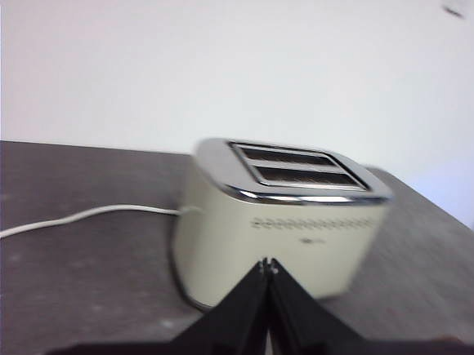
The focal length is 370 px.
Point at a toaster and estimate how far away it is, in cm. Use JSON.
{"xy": [304, 207], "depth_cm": 39.3}
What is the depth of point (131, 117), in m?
0.756
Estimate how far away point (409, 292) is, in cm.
61.6
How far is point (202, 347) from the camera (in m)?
0.057
